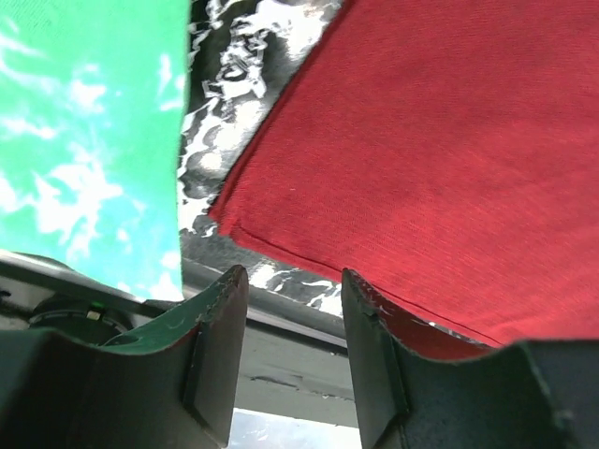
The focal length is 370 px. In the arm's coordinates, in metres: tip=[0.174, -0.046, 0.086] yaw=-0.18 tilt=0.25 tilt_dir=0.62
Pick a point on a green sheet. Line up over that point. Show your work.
Green sheet: pixel (94, 70)
Spot straight below the gripper: (274, 175)
Error right in the image ≈ -0.067 m
Error up in the image ≈ 0.069 m
Image right, in the arm's axes = (cos(yaw), sin(yaw)) = (cos(-0.18), sin(-0.18)) = (0.984, -0.179)
Image up, in the arm's axes = (-sin(yaw), cos(yaw)) = (0.179, 0.984)
Move = error right · image right + error up · image up = -0.067 · (0.984, -0.179) + 0.069 · (0.179, 0.984) = (-0.054, 0.080) m
New position = tip + move = (0.174, -0.046) + (-0.054, 0.080) = (0.120, 0.034) m
Distance to move = √((-0.054)² + 0.080²) = 0.097 m
Lined up already (within 0.02 m)? 0.097 ≥ 0.02, so no
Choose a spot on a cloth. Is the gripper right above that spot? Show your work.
Cloth: pixel (425, 161)
Spot straight below the gripper: (274, 175)
Error right in the image ≈ 0.092 m
Error up in the image ≈ 0.003 m
Image right, in the arm's axes = (cos(yaw), sin(yaw)) = (cos(-0.18), sin(-0.18)) = (0.984, -0.179)
Image up, in the arm's axes = (-sin(yaw), cos(yaw)) = (0.179, 0.984)
Move = error right · image right + error up · image up = 0.092 · (0.984, -0.179) + 0.003 · (0.179, 0.984) = (0.091, -0.014) m
New position = tip + move = (0.174, -0.046) + (0.091, -0.014) = (0.265, -0.060) m
Distance to move = √(0.091² + (-0.014)²) = 0.092 m
Lined up (within 0.02 m)? 0.092 ≥ 0.02, so no
